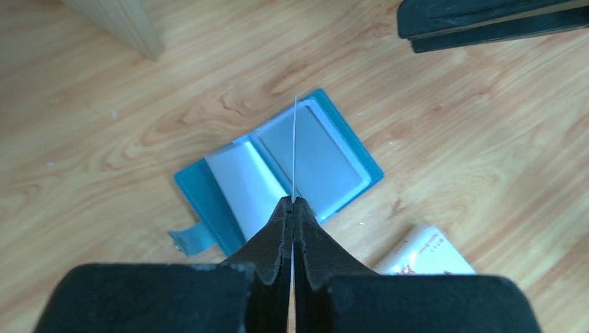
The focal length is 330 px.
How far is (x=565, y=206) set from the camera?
0.33 metres

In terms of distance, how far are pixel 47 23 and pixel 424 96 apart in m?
0.36

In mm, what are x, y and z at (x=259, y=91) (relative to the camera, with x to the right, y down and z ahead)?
(-33, -70, 304)

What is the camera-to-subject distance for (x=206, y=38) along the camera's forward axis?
12.04 inches

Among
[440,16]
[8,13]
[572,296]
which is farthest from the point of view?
[572,296]

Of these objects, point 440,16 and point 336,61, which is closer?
point 440,16

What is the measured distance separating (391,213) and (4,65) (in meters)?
0.36

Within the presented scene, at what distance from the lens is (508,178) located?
325 millimetres

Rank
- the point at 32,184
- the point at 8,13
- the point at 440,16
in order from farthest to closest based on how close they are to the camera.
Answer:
the point at 8,13 → the point at 32,184 → the point at 440,16

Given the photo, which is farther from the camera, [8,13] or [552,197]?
[552,197]

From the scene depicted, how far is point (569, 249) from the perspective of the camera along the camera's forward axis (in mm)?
321

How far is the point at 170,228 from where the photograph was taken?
27.4 centimetres

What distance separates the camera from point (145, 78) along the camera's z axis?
0.29m

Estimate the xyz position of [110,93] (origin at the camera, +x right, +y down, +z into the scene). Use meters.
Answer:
(-0.162, -0.064, 0.285)

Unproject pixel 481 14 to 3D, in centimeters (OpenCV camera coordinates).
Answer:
(6.8, -5.5, 11.6)

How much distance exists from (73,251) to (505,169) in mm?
402

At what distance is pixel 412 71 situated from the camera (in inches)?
12.98

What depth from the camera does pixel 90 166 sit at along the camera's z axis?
0.27m

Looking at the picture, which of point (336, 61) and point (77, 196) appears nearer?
point (77, 196)

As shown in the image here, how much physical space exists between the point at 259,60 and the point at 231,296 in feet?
0.99

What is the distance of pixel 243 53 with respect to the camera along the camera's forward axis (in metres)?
0.31

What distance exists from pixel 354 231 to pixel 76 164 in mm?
246

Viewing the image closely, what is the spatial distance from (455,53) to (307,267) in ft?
1.13
